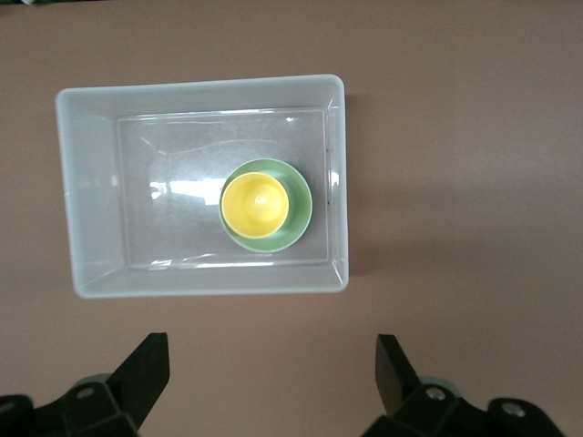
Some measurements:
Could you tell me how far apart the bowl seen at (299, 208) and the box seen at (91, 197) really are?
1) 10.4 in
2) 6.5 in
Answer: 1) 10.4 in
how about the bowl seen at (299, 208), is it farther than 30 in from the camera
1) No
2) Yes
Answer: 1) No
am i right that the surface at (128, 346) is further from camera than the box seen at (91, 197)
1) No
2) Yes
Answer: 2) Yes
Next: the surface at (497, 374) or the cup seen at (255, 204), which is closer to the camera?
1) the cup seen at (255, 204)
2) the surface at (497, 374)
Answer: 1) the cup seen at (255, 204)
